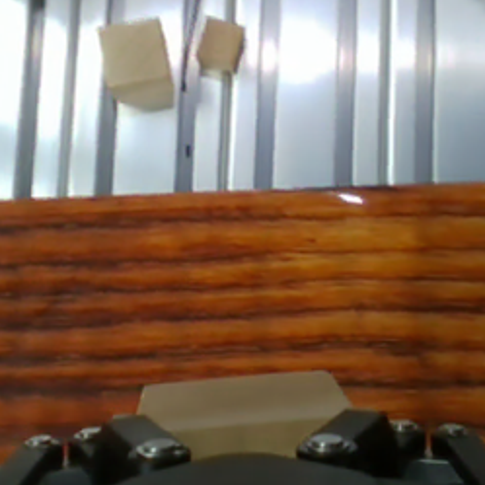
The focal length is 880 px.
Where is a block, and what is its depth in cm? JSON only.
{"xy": [139, 80], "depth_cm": 41.5}
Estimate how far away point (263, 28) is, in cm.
44.9
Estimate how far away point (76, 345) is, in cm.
42.5
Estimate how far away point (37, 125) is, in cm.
44.3
